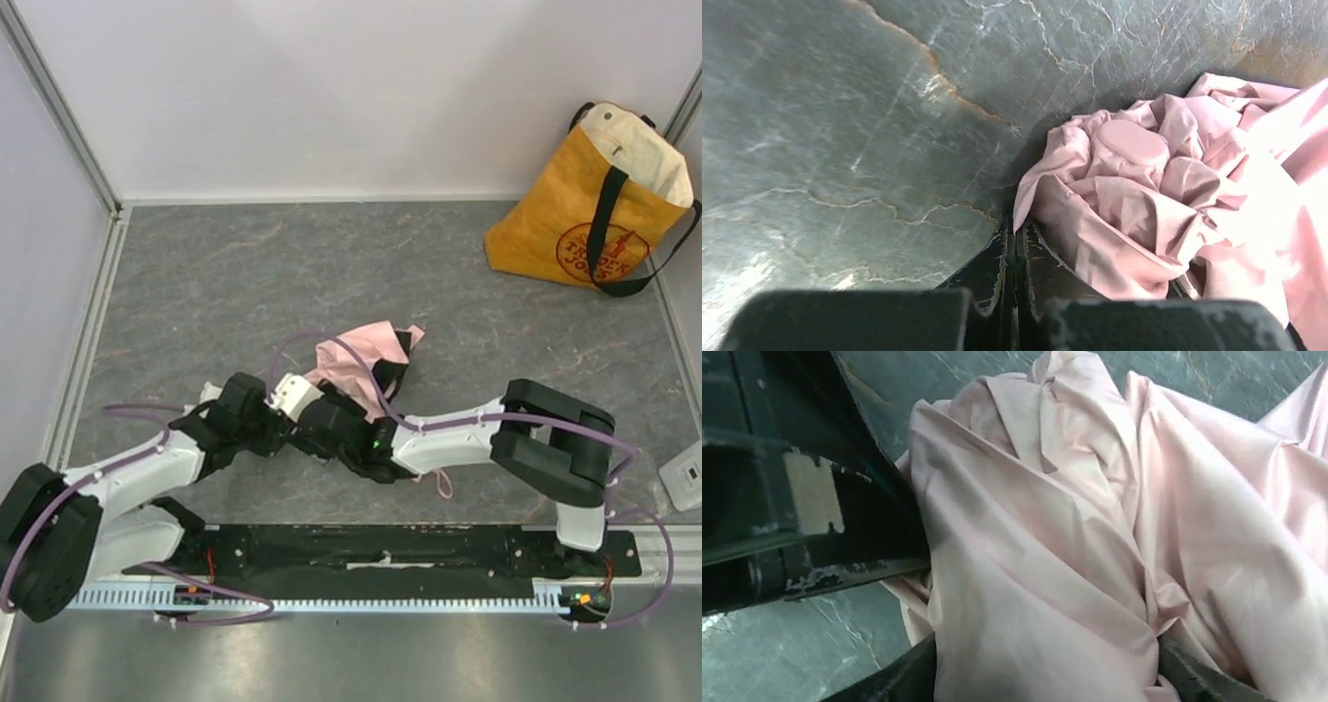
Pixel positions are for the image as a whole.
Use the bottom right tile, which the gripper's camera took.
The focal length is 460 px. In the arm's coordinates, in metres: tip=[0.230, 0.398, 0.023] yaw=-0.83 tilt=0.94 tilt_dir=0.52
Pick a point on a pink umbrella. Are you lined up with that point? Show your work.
Pink umbrella: at (1063, 564)
Where the gripper would land if lowered straight down: (1043, 631)
Error right in the image ~ -0.005 m (measured parallel to the ground, though from here the point appears right of the landing spot)
Error up in the image ~ 0.020 m
Image right, in the arm's axes = (cos(yaw), sin(yaw)) = (cos(-0.83), sin(-0.83)) = (0.675, -0.738)
Image up, in the arm's axes = (-sin(yaw), cos(yaw)) = (0.738, 0.675)
Move = error right * image right + error up * image up = -0.005 * (0.675, -0.738) + 0.020 * (0.738, 0.675) = (0.011, 0.017) m
Target = tip + move = (0.230, 0.398) + (0.011, 0.017) = (0.241, 0.415) m
Distance to move = sqrt(0.011**2 + 0.017**2) = 0.02025 m
Lined up (within 0.02 m)? 0.02025 >= 0.02, so no
